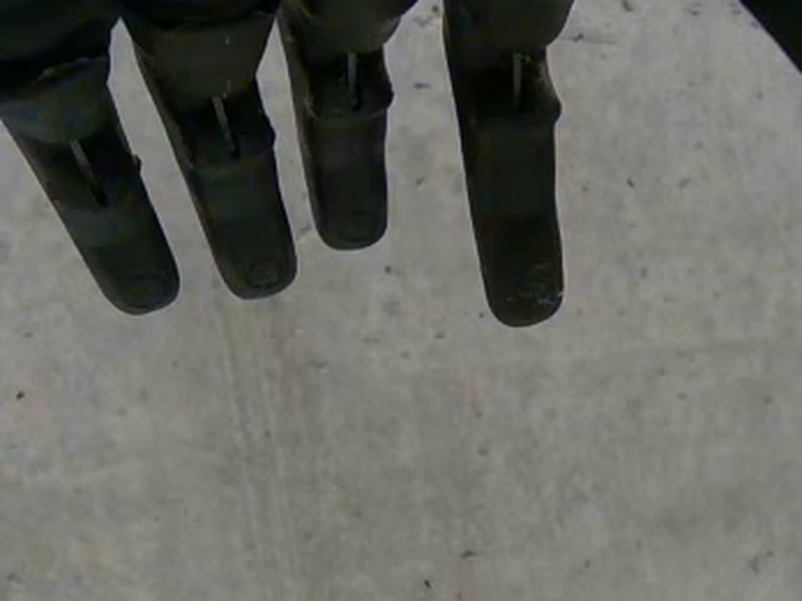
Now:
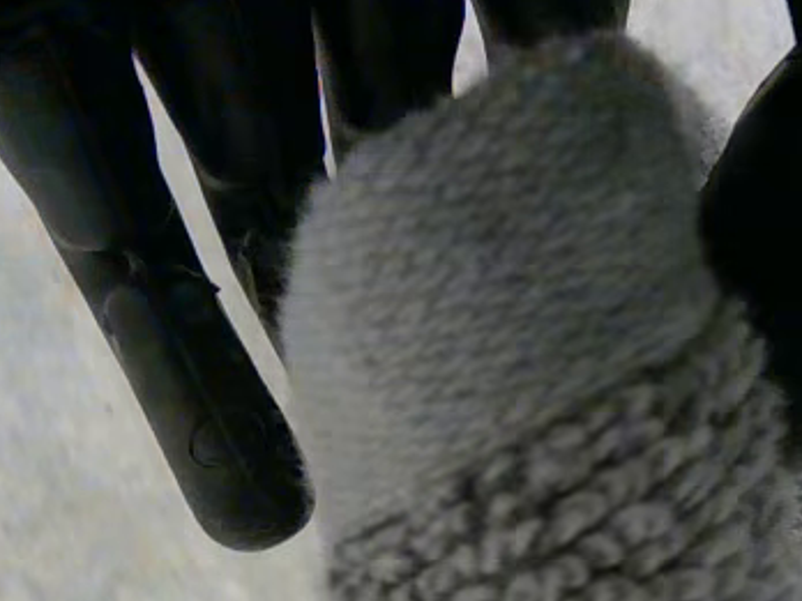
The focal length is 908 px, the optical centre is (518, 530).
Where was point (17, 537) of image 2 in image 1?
out of view
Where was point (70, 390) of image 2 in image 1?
out of view
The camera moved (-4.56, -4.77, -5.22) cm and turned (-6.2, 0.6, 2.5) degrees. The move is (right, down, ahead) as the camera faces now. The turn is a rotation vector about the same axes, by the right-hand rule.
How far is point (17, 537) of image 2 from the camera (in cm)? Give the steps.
Same point in image 1: out of view, so can't triangulate
Depth by eye ≈ 55.1 cm
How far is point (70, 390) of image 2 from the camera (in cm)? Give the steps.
Same point in image 1: out of view, so can't triangulate
Depth by eye ≈ 56.1 cm
